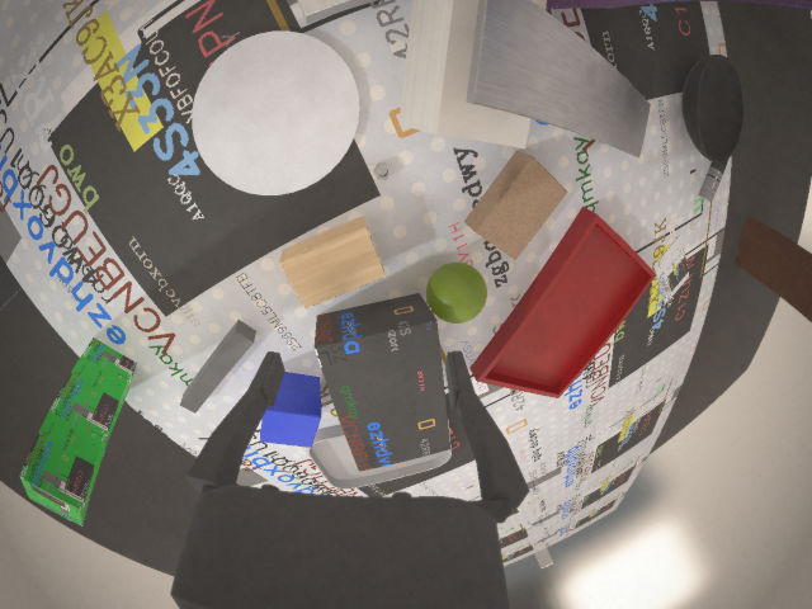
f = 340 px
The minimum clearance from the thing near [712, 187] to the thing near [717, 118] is 18 millimetres.
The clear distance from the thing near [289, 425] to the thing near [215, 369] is 28 millimetres.
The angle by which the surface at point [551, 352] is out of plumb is 90 degrees.
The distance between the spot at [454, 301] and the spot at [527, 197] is 84 millimetres.
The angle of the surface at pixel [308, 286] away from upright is 90 degrees.
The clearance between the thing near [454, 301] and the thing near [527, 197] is 20 millimetres.
